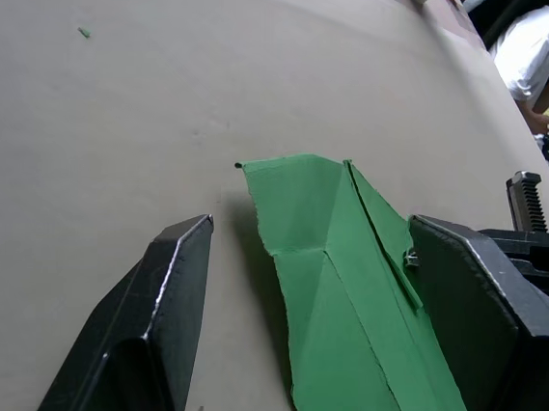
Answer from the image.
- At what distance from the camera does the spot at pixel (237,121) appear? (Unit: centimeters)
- 14.4 cm
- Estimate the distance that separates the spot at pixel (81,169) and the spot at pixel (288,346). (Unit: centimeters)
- 7.7 cm
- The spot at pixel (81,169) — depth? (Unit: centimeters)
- 10.0 cm
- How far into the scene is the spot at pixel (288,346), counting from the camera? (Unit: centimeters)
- 11.5 cm
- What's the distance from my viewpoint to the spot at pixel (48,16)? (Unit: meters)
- 0.112 m
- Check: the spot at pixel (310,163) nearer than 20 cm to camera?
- yep
